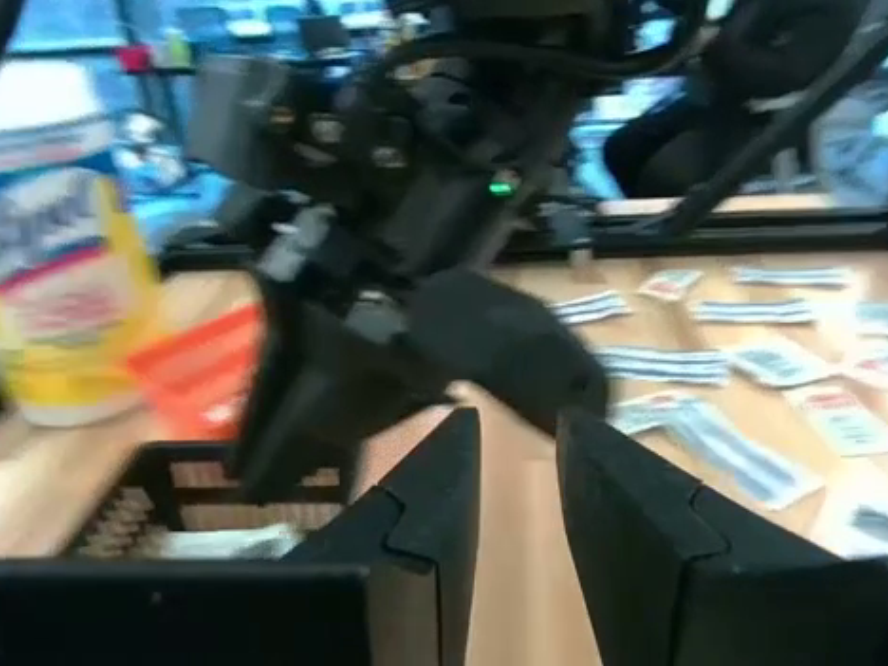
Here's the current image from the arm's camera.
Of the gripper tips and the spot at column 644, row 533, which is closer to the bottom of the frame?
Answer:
The spot at column 644, row 533
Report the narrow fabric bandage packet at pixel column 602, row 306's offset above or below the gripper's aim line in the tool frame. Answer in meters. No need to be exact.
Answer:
0.10 meters down
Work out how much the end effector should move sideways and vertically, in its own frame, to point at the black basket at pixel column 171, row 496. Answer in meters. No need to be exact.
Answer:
0.15 meters left, 0.12 meters down
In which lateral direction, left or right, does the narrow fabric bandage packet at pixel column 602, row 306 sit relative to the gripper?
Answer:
Right
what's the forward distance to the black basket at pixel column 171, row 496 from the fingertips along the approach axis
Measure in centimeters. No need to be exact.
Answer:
15 centimeters
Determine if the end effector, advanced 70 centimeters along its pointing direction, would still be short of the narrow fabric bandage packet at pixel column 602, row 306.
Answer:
No
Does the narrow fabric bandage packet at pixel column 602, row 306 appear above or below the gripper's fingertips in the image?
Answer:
Above
